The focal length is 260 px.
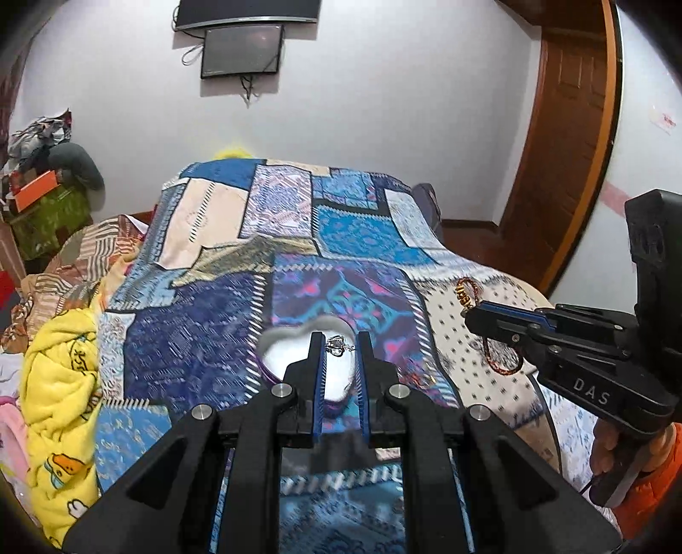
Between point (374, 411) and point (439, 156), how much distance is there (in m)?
1.85

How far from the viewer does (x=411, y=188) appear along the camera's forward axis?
5.519 feet

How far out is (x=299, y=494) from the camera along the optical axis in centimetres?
14.8

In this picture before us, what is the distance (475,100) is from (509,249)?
1.25 m

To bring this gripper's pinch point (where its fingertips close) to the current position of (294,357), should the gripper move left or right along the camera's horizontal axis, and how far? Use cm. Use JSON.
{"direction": "left", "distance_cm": 4.6}

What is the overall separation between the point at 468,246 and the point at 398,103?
1.14 m

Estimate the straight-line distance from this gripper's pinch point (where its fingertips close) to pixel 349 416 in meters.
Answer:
0.13

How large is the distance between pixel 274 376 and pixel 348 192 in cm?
62.9

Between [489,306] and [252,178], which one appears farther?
[252,178]

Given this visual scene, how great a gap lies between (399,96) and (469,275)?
1.34m

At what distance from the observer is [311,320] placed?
270mm

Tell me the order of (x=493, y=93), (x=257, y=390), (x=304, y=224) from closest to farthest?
1. (x=257, y=390)
2. (x=304, y=224)
3. (x=493, y=93)

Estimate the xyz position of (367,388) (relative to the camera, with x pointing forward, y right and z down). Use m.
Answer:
(0.082, 0.008, 0.038)

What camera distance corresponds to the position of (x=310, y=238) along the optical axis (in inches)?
21.46

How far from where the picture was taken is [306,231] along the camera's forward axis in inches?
23.79

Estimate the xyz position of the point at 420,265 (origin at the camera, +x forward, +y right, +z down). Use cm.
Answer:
(51.7, 16.0, -1.9)

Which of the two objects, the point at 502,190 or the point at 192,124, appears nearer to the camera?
the point at 192,124

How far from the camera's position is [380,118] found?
132.9cm

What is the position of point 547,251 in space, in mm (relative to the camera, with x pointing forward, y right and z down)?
(1529, 1560, -178)

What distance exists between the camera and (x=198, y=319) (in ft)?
0.90

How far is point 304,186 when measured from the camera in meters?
0.70

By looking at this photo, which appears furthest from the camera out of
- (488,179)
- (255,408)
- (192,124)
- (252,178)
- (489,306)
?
(488,179)

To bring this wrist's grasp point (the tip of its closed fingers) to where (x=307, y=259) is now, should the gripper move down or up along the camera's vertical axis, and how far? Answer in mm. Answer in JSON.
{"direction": "up", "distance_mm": 57}

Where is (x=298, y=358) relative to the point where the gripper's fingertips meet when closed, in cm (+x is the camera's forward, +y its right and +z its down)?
(10.9, -4.2, 4.5)

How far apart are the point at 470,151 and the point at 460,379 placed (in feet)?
6.07

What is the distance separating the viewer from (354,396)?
0.24 metres
